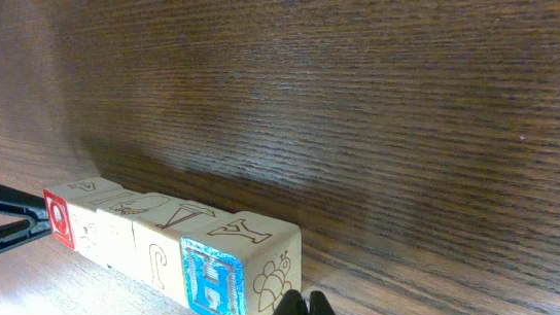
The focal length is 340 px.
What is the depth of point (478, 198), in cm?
8.7
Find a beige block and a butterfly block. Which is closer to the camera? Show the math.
Beige block: pixel (183, 216), depth ≈ 13.6 cm
Butterfly block: pixel (242, 252), depth ≈ 10.5 cm
Comparison: 10.5 < 13.6
Closer to the camera: butterfly block
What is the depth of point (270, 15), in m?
0.110
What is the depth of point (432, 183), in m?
0.093
